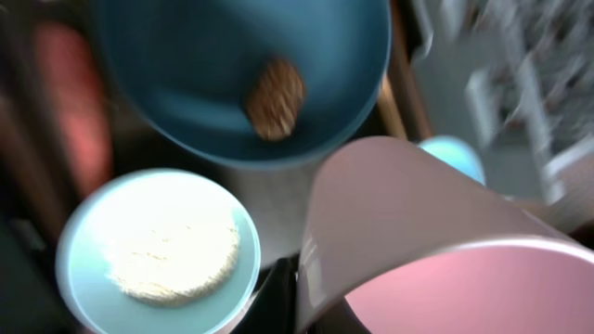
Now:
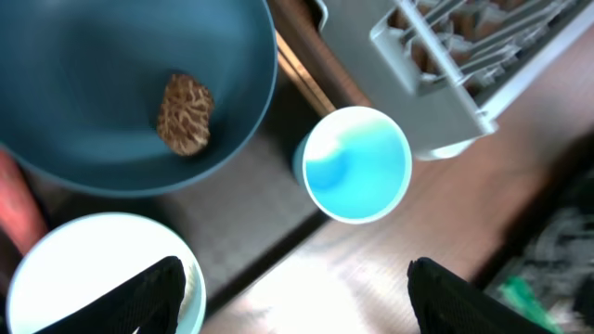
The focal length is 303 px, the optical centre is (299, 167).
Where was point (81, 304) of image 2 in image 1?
[122, 254]
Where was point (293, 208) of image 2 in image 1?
hidden
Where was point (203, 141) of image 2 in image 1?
[288, 132]
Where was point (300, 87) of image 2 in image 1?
[381, 107]
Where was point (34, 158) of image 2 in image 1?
[139, 99]
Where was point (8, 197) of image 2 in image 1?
[93, 128]
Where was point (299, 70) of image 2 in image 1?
[385, 92]
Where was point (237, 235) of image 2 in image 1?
[285, 228]
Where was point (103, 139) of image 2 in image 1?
[192, 99]
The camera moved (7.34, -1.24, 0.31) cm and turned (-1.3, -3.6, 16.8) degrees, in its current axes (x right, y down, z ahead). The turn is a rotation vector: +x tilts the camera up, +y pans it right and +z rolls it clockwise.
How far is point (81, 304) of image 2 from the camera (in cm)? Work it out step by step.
In image 1: (122, 254)
Lens distortion: small
Corrected for the turn = (122, 254) rotated by (1.3, 3.6, -16.8) degrees = (178, 287)
Shift in x = 178 - 81 = 97 px
Pixels from centre = 178 - 299 = -121 px
Depth = (focal length * move right - pixels from centre * move ahead) / shift = (303 * 7.34 - (-121) * 0.31) / 97 = (2224.02 - (-37.51)) / 97 = 2261.53 / 97 = 23.3 cm
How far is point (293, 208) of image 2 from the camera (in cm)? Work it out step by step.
In image 1: hidden, so can't triangulate
Depth ~ 27.3 cm
